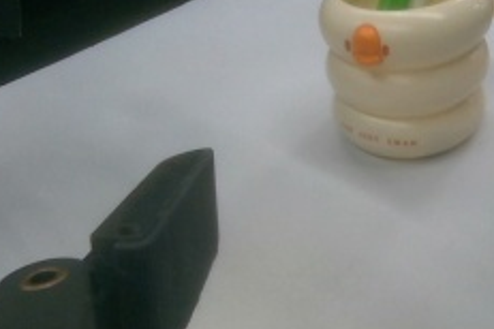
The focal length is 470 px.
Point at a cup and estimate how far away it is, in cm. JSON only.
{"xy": [407, 56], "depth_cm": 24.9}
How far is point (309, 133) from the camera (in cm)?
34.0
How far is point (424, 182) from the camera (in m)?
0.28
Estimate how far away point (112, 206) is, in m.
0.30
